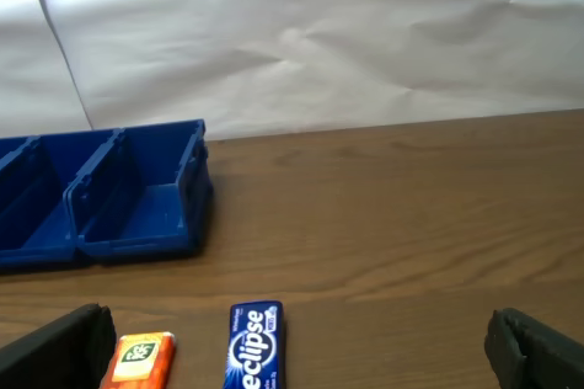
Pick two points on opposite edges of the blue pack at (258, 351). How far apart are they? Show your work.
Real span ≈ 3.6 cm
Opposite edges: (228, 351), (283, 351)
Span in the image = 283 - 228 = 55 px
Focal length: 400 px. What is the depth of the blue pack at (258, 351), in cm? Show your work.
Depth = focal length · real span / span in the image = 400 · 3.6 / 55 = 26.2 cm
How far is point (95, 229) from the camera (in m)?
0.369
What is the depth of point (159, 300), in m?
0.339
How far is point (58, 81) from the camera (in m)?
0.548
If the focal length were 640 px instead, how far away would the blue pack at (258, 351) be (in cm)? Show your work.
Depth = focal length · real span / span in the image = 640 · 3.6 / 55 = 41.9 cm
